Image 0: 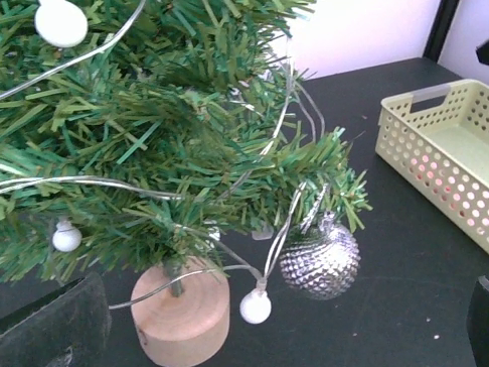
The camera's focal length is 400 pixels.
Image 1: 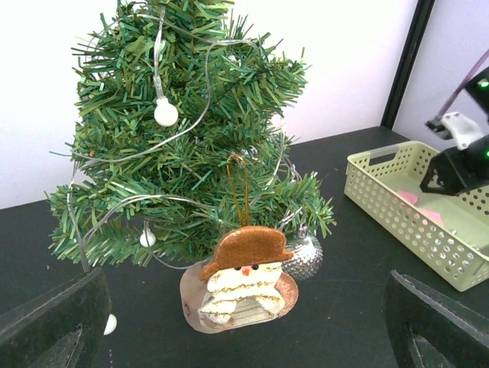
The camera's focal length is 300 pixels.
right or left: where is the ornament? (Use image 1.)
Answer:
left
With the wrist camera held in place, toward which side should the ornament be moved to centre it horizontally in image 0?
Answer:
left
